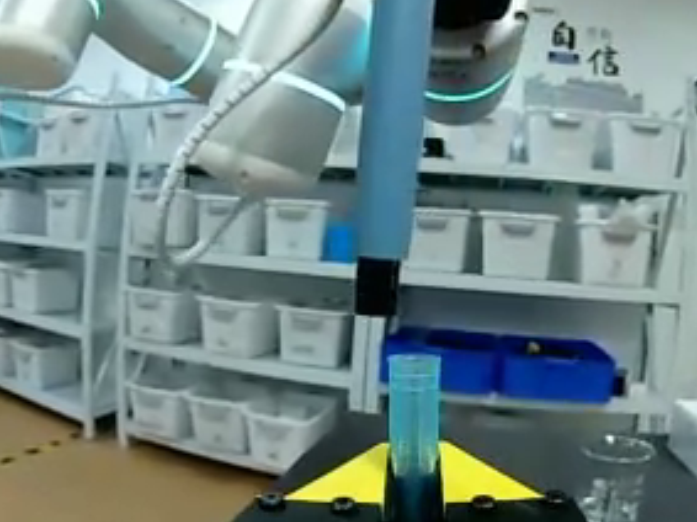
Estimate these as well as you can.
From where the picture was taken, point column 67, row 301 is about 273 cm away.
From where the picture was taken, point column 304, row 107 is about 36 cm away.
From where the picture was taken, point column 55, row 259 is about 302 cm away.
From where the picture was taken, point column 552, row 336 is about 225 cm away.
